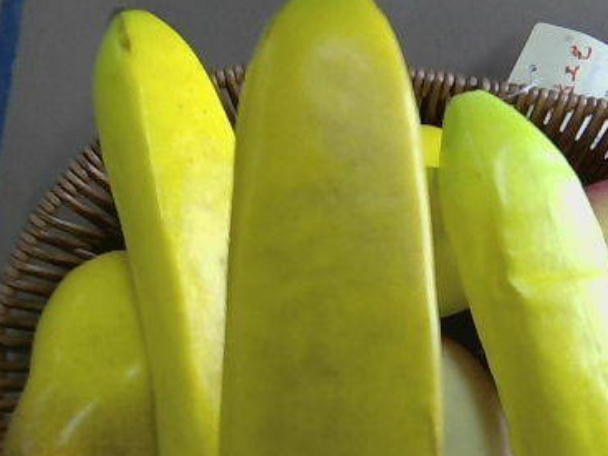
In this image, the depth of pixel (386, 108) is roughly 5 inches.
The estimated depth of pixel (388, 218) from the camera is 4 inches.
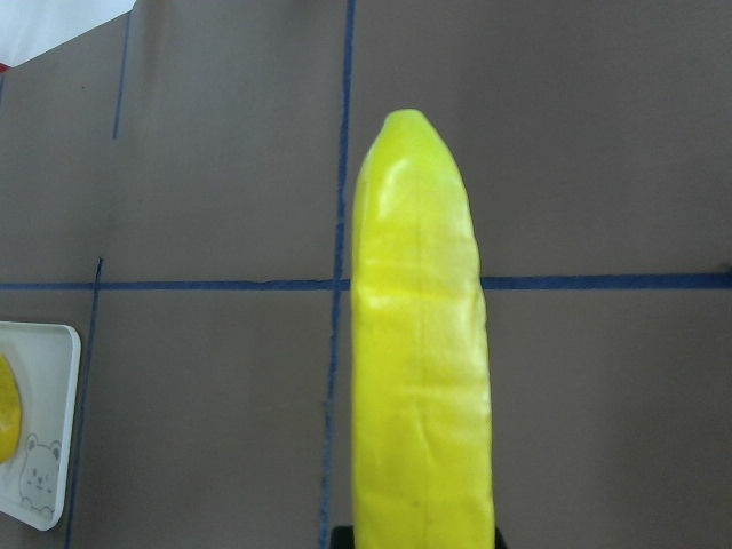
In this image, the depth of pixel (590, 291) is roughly 15 inches.
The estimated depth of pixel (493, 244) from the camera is 16 inches.
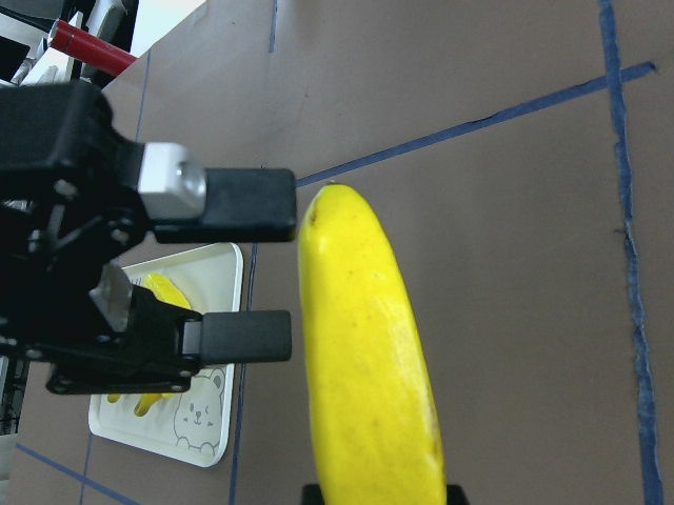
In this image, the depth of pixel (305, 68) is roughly 23 inches.
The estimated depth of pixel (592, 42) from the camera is 14 inches.
